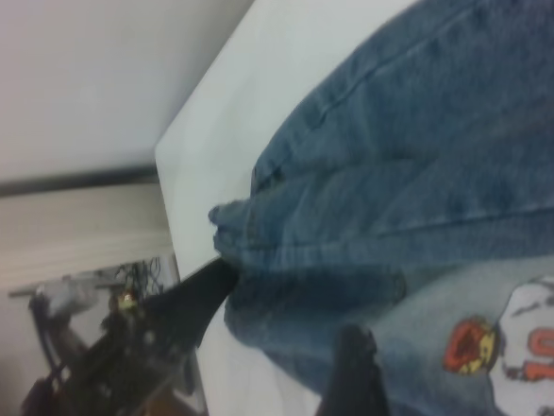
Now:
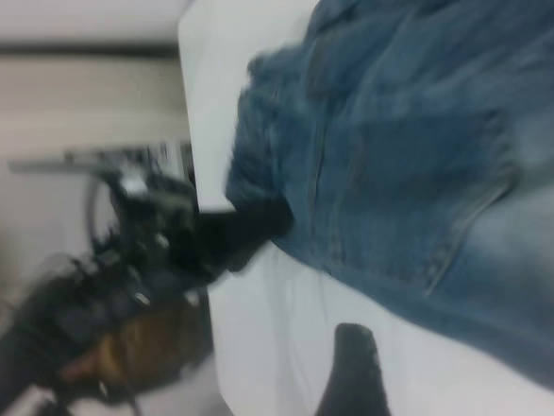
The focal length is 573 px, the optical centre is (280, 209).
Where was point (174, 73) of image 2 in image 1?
[157, 192]
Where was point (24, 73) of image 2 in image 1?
[19, 209]
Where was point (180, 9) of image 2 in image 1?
[157, 139]
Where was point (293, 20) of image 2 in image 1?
[247, 150]
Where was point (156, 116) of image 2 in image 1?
[144, 233]
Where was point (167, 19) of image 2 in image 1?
[147, 147]
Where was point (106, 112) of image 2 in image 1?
[97, 235]
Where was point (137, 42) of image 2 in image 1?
[122, 168]
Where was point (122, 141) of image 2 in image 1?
[114, 259]
